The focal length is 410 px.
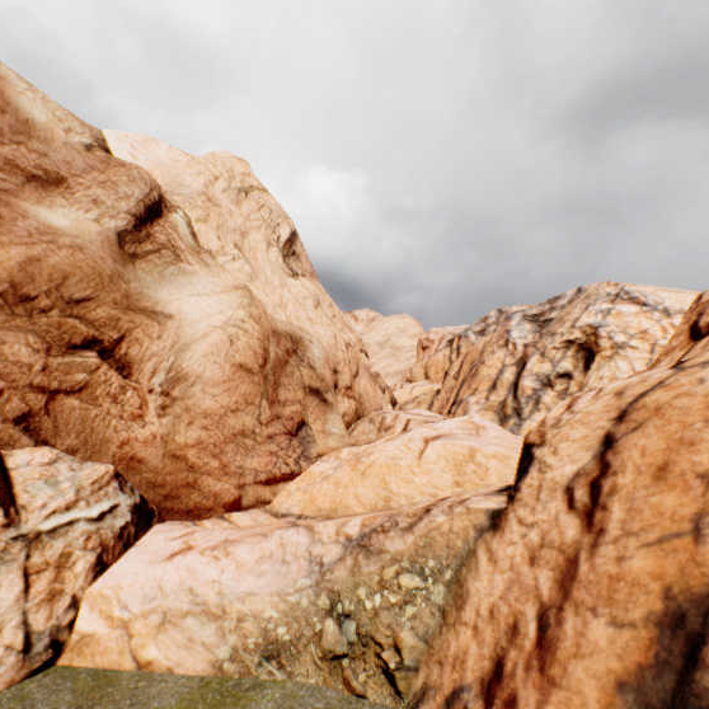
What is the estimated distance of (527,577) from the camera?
5545 millimetres

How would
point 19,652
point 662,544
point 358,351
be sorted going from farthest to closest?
point 358,351, point 19,652, point 662,544

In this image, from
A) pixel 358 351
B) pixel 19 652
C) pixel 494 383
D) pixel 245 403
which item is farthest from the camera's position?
pixel 494 383

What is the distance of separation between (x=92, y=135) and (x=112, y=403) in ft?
27.3

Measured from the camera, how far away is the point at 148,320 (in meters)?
11.5

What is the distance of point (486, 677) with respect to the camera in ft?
16.7

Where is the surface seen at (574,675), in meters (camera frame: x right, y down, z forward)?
(2.16, 3.15, 3.85)

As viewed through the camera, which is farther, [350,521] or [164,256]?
[164,256]

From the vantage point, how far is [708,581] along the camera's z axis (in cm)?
328

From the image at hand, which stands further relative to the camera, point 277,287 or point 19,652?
point 277,287

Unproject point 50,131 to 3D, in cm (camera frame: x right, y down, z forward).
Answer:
(-833, -606, 1137)

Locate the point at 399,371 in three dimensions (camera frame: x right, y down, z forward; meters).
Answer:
(5.80, 2.34, 52.52)

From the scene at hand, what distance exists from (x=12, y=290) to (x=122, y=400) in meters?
3.48

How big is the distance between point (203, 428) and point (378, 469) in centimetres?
516

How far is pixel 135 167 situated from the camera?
40.8ft

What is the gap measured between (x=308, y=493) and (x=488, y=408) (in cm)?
1554

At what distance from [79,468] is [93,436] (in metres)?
0.79

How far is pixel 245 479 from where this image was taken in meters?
12.0

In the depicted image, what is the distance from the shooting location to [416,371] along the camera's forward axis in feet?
161

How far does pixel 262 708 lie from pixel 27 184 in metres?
13.1

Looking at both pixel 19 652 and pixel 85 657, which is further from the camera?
pixel 85 657

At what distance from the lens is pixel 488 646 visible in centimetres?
537

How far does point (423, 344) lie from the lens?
53.4 meters
